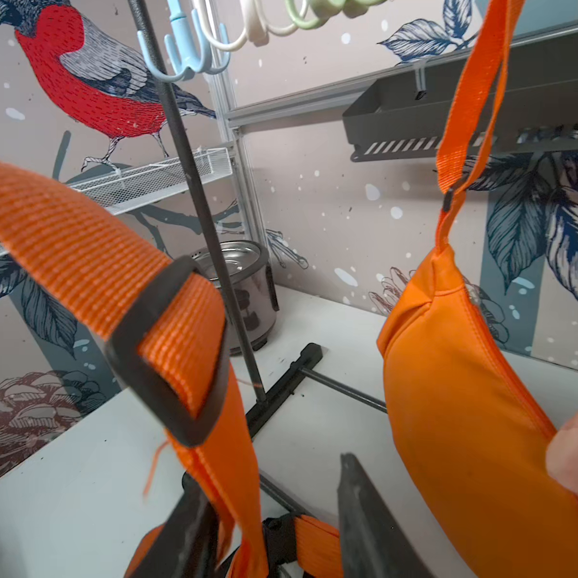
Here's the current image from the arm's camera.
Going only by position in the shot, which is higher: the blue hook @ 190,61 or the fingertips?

the blue hook @ 190,61

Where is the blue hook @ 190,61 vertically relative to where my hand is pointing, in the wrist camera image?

up by 12.6 cm

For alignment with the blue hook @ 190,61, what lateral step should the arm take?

left by 8.2 cm

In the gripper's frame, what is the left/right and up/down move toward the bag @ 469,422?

right by 16.0 cm, down by 13.2 cm

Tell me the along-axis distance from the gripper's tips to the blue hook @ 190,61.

27.9 cm

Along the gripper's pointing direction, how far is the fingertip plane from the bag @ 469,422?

13.7 cm

